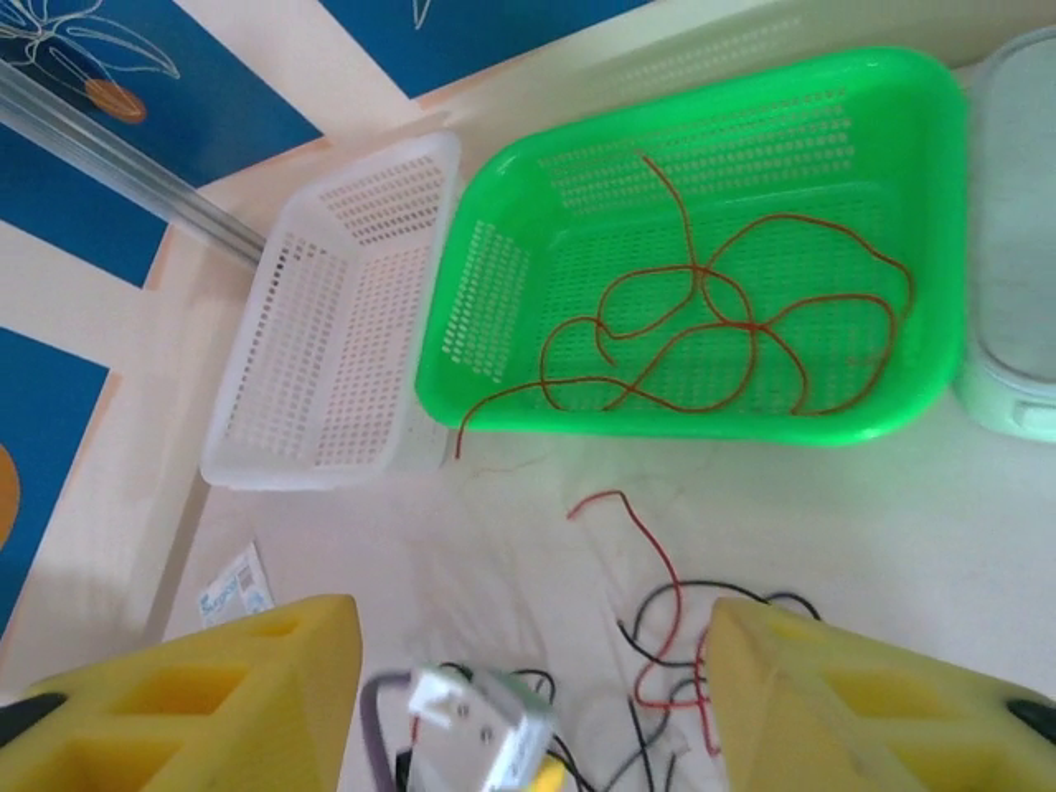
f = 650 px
Could you estimate how far the white basket seen at x=317, y=411 is from the camera, in centimetres?
71.1

Estimate the actual length of the green basket seen at x=848, y=139. (Unit: centimetres)
37.6

